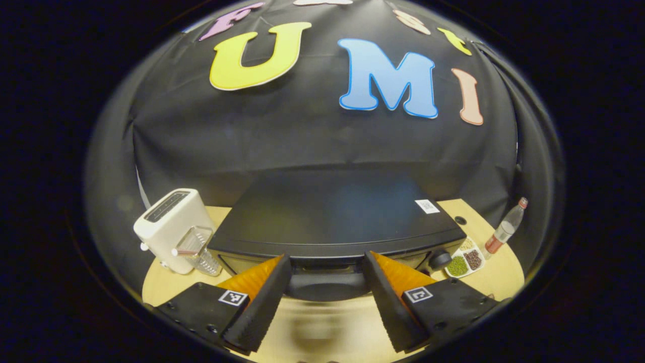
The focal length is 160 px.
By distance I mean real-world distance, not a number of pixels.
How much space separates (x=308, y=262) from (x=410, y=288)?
105 mm

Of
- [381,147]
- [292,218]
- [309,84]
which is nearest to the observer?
[292,218]

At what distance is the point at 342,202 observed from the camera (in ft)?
0.778

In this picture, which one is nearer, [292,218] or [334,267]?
[334,267]

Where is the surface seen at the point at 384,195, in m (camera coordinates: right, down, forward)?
(0.103, 0.022, 0.252)

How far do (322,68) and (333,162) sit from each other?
329mm

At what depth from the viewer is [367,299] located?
0.234m

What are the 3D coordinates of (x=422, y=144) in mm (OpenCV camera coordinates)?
(331, -148, 445)

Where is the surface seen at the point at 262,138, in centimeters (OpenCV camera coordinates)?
(-17.5, -15.0, 43.4)

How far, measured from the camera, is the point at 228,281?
0.259 ft

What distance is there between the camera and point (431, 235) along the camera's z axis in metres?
0.157

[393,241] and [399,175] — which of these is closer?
[393,241]

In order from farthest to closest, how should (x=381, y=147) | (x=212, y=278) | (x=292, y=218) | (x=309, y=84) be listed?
(x=381, y=147), (x=309, y=84), (x=212, y=278), (x=292, y=218)

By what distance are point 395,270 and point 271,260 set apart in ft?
0.354

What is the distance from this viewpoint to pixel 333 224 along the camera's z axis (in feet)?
0.631

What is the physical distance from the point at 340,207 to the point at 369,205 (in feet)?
0.141

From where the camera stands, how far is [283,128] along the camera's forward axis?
1.394 feet

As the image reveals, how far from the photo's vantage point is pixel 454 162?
0.480m

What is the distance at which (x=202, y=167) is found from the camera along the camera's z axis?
0.460 m

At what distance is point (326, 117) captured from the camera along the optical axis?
1.373ft

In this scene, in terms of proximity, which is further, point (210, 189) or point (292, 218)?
point (210, 189)

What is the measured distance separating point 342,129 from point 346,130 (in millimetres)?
11

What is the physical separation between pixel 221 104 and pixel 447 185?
899 mm
